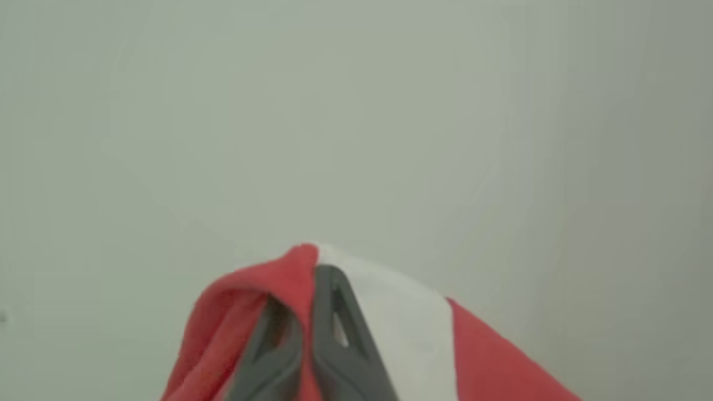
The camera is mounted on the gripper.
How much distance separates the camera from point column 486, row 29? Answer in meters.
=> 0.545
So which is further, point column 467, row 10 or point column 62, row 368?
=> point column 467, row 10
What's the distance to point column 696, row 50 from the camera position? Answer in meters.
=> 0.740
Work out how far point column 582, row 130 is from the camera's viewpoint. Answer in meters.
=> 0.643
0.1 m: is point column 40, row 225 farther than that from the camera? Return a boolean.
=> True
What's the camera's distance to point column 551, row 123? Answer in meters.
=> 0.613
